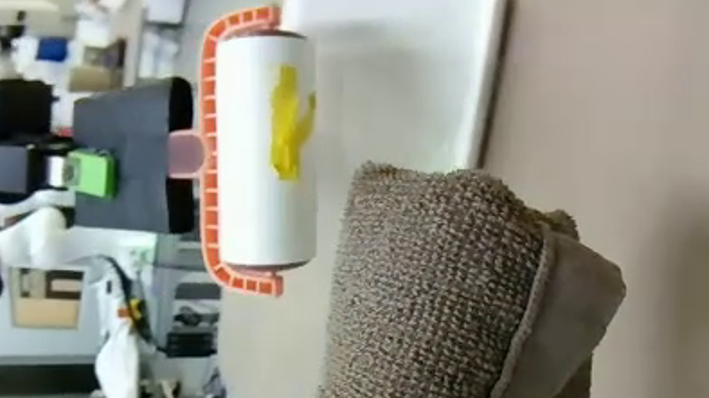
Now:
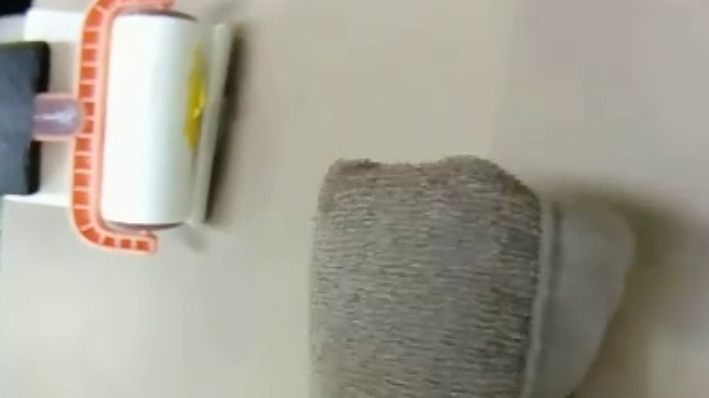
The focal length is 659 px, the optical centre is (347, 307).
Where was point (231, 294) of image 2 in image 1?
hidden
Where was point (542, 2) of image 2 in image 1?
out of view
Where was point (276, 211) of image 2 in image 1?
[553, 173]
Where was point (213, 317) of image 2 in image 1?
hidden
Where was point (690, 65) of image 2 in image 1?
out of view
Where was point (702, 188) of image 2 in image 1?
out of view
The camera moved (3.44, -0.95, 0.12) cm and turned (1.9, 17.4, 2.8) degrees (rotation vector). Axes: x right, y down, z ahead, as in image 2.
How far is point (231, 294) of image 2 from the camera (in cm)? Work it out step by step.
Match in image 1: hidden, so can't triangulate
Depth ≈ 33.6 cm
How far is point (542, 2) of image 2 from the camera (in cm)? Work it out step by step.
Match in image 1: out of view, so can't triangulate
Depth ≈ 20.0 cm
